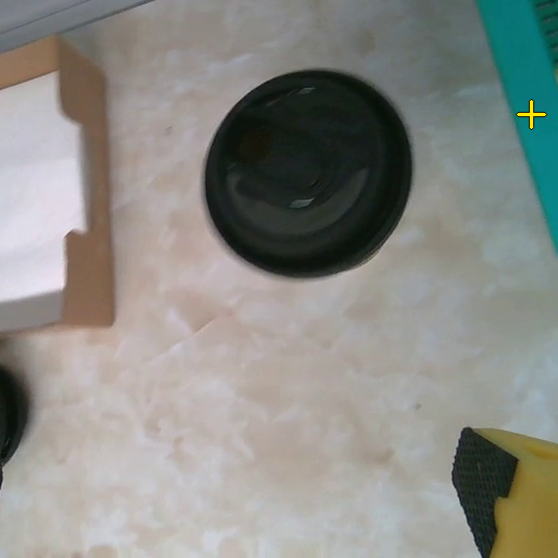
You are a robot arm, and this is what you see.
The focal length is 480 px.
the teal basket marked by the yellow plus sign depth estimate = 6.8 inches
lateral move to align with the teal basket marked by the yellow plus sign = right: 4.5 inches
